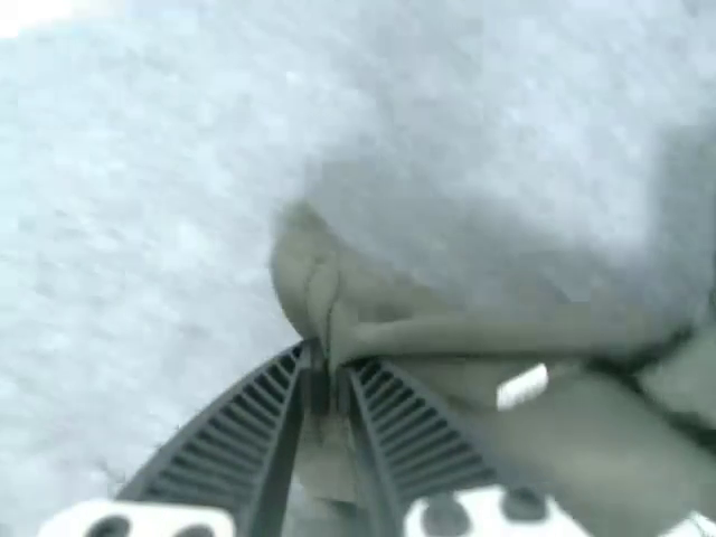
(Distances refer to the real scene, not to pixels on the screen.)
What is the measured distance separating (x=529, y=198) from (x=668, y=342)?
3.29 inches

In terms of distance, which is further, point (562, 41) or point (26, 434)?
point (562, 41)

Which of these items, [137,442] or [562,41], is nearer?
[137,442]

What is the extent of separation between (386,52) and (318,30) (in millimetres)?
36

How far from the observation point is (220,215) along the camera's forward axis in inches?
9.40

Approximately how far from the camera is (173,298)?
232 millimetres

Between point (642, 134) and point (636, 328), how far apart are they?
3.89 inches

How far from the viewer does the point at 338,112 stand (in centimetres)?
24.6

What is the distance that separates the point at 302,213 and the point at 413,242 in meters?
0.054

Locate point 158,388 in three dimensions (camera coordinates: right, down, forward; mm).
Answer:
(-88, 53, 225)

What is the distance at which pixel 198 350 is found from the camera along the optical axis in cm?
22.8

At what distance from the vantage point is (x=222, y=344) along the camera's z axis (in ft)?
0.748

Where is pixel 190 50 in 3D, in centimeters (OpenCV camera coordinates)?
(-8.3, -10.9, 25.4)

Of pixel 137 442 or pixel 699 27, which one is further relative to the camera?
pixel 699 27

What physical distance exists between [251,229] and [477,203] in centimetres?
10.7

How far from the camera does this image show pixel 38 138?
248mm

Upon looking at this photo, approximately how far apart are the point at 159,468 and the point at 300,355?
4.7 cm

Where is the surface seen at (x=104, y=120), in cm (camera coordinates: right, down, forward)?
(-12.3, -7.3, 24.8)

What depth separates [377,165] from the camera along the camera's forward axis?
24.2 cm

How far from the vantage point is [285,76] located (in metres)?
0.250

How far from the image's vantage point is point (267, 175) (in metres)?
0.242
